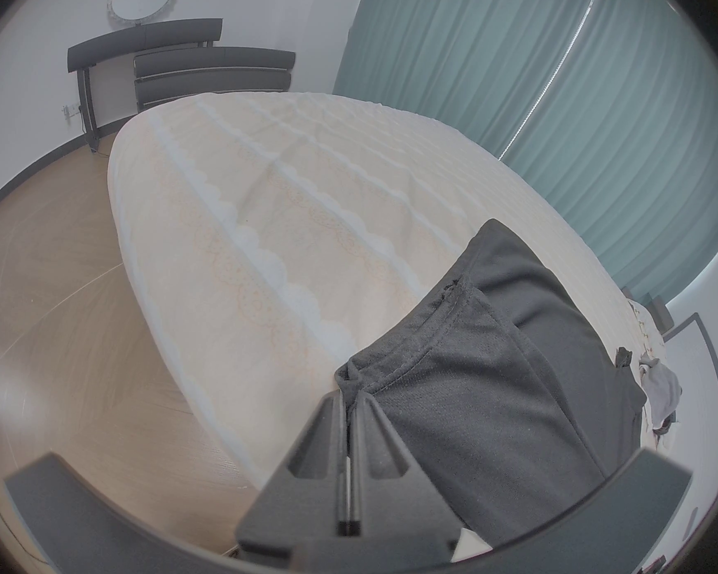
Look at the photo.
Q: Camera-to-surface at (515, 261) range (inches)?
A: 7.8
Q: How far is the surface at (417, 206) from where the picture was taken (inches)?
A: 8.7
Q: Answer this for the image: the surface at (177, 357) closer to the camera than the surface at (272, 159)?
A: yes
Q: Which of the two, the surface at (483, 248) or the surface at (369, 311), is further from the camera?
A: surface at (483, 248)
